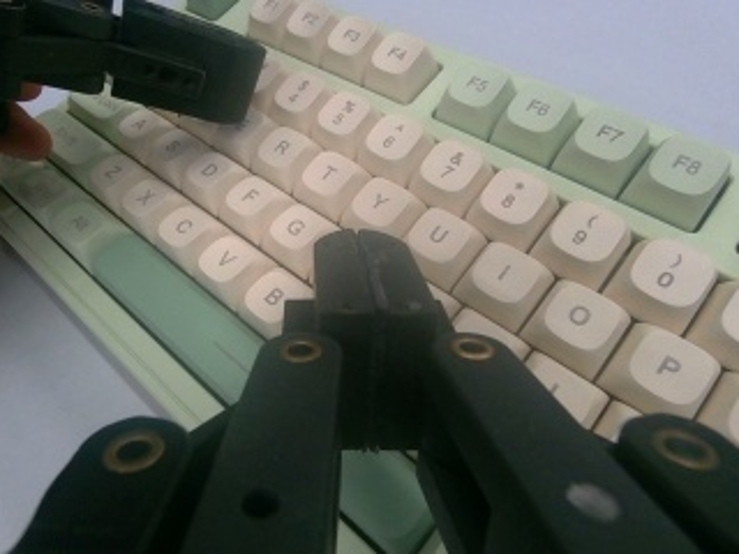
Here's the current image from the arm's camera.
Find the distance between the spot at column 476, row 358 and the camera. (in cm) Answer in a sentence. The depth of the spot at column 476, row 358 is 7.4 cm.
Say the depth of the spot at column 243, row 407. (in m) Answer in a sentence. The z-distance from the camera to the spot at column 243, row 407 is 0.061 m.
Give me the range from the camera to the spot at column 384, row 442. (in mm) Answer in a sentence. The depth of the spot at column 384, row 442 is 83 mm.
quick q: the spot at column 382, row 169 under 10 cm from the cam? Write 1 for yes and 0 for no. 0
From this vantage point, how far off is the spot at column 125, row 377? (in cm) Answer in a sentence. The estimated depth of the spot at column 125, row 377 from the camera is 15.0 cm.
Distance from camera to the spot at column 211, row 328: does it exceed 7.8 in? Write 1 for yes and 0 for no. 0
